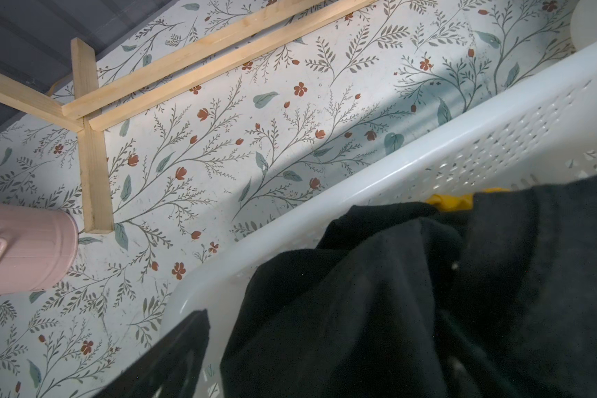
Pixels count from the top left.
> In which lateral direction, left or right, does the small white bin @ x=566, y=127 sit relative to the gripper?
Right.
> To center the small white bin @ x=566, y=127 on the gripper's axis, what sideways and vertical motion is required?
Right: 184 millimeters / up: 49 millimeters.
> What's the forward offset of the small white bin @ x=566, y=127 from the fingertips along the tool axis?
111 millimeters.
